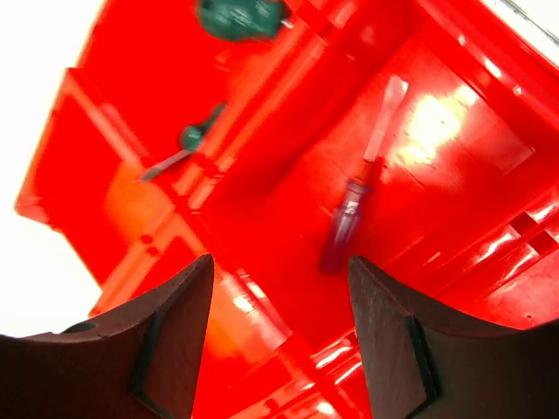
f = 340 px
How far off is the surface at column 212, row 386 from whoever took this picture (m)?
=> Approximately 0.302 meters.
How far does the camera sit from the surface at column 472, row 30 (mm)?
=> Approximately 156 millimeters.
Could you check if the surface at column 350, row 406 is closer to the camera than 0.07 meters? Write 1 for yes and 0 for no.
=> 0
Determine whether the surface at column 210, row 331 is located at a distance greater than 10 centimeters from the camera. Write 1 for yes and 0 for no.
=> 1
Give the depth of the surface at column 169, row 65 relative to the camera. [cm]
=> Approximately 26.2 centimeters.
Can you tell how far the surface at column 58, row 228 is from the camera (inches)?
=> Approximately 12.2 inches.
